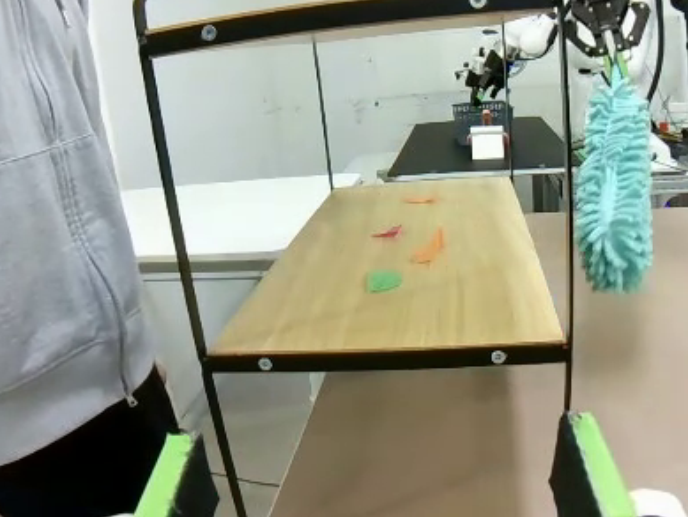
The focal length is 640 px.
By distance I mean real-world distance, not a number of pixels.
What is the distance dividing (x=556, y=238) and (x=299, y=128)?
105.25 inches

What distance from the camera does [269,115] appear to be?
3.454 meters

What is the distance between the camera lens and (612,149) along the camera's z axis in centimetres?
58.3

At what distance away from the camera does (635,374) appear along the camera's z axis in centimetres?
55.8

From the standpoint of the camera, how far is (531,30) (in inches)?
71.29

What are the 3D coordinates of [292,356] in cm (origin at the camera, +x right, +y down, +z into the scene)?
(-2.8, 5.3, 34.3)

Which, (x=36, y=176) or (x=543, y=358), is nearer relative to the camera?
(x=543, y=358)

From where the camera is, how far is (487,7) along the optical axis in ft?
0.870

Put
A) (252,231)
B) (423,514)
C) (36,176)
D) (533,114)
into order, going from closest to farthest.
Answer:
1. (423,514)
2. (36,176)
3. (252,231)
4. (533,114)

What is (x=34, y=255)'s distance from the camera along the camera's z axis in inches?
19.92

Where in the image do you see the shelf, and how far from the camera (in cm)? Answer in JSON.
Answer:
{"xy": [384, 275], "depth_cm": 43.4}

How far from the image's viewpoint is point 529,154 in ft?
6.570

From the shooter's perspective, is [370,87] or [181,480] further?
[370,87]

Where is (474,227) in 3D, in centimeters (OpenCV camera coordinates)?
(10.7, -2.5, 51.2)

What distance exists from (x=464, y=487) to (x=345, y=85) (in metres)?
3.147

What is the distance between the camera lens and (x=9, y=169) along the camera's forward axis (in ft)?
1.586

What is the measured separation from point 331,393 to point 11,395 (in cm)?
29.5

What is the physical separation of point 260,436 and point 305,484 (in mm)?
1572
